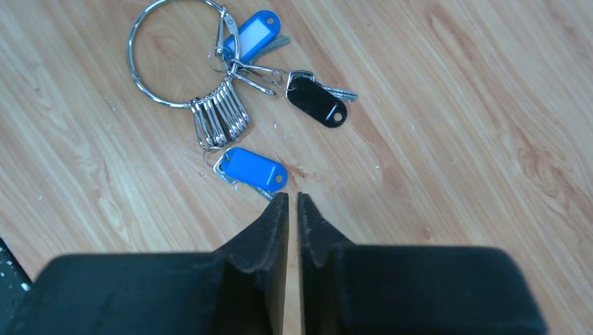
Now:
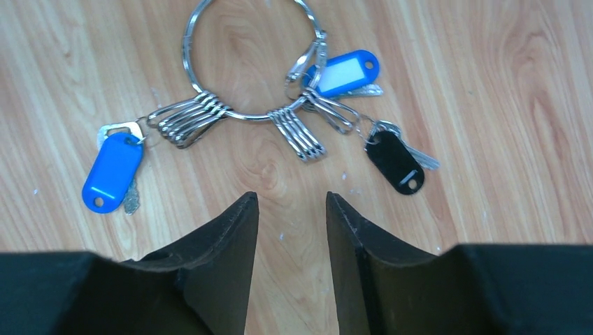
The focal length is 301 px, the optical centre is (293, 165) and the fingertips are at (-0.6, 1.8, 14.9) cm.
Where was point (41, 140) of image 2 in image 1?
[35, 158]
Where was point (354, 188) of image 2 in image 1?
[287, 133]
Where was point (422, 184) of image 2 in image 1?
[346, 115]
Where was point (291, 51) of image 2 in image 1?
[203, 36]
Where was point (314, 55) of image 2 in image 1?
[225, 26]
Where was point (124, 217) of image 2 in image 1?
[109, 202]
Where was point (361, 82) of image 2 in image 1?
[269, 37]
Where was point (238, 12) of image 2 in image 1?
[154, 19]
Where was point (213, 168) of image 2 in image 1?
[167, 146]
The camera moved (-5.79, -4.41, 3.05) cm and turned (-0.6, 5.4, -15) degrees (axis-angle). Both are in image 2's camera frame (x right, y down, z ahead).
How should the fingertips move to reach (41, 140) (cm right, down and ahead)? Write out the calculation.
Match in image 1: (35, 158)
Lens distortion: small
Without the rotation = (35, 158) rotated by (0.6, -5.4, 15) degrees = (-6, 77)
Parallax in y = 77 - 140 = -63 px
Pixels from centre = 77 - 165 = -88 px
Depth = (focal length * move down - pixels from centre * move ahead) / parallax = (301 * (-4.41) - (-88) * 3.05) / (-63) = (-1327.41 - (-268.4)) / (-63) = -1059.01 / (-63) = 16.8 cm
Right of the camera = (x - centre x) * depth / focal length = (41 - 293) * 16.8 / 301 = -14.1 cm
Down from the camera = (y - centre y) * depth / focal length = (140 - 165) * 16.8 / 301 = -1.4 cm
From the fingertips = (right, down, depth) - fingertips = (-14.1, -1.4, 16.8) - (-0.6, 1.8, 14.9) = (-13.5, -3.2, 1.9) cm
Between the fingers? no
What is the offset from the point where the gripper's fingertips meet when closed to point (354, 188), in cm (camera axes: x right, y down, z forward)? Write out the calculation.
Match in image 1: (287, 133)
Lens distortion: small
Without the rotation = (287, 133) rotated by (0.6, -5.4, 15) degrees = (268, 125)
Parallax in x = 268 - 354 = -86 px
Pixels from centre = 268 - 293 = -25 px
Depth = (focal length * move right - pixels from centre * move ahead) / parallax = (301 * (-5.79) - (-25) * 3.05) / (-86) = (-1742.79 - (-76.25)) / (-86) = -1666.54 / (-86) = 19.4 cm
Right of the camera = (x - centre x) * depth / focal length = (354 - 293) * 19.4 / 301 = 3.9 cm
Down from the camera = (y - centre y) * depth / focal length = (188 - 165) * 19.4 / 301 = 1.5 cm
From the fingertips = (right, down, depth) - fingertips = (3.9, 1.5, 19.4) - (-0.6, 1.8, 14.9) = (4.5, -0.3, 4.5) cm
Between the fingers? no
